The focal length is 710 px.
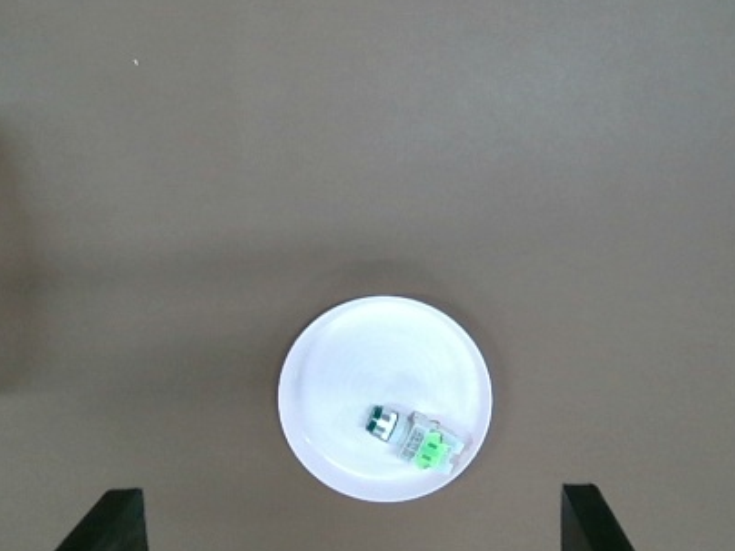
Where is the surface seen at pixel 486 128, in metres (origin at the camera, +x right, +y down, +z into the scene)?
(0.100, -0.123, 0.580)

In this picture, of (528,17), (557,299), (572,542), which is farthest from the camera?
(557,299)

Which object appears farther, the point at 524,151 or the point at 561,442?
the point at 561,442

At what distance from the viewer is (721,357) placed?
0.600m

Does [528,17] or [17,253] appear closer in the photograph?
[528,17]

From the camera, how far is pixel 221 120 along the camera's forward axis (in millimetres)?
594

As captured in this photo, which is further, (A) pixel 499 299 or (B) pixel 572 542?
(A) pixel 499 299

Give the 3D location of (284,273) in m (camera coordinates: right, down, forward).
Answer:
(-0.070, -0.002, 0.612)

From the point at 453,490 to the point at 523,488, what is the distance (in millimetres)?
62

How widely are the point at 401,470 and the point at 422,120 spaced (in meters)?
0.304

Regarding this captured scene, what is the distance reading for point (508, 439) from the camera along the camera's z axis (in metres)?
0.625

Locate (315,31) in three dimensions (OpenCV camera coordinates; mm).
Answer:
(-42, -202, 576)

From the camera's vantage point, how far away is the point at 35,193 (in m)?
0.615

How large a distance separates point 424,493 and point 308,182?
288 millimetres

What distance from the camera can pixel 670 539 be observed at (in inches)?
24.82

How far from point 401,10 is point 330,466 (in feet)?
1.294

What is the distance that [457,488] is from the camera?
0.635m

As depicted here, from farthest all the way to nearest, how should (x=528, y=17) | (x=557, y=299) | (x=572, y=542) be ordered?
(x=557, y=299) > (x=528, y=17) > (x=572, y=542)

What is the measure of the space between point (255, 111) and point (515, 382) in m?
0.323

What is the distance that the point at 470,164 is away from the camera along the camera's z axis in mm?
586

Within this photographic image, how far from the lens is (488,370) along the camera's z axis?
0.615m

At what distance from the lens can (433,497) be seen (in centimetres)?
63.8

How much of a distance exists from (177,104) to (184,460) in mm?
315
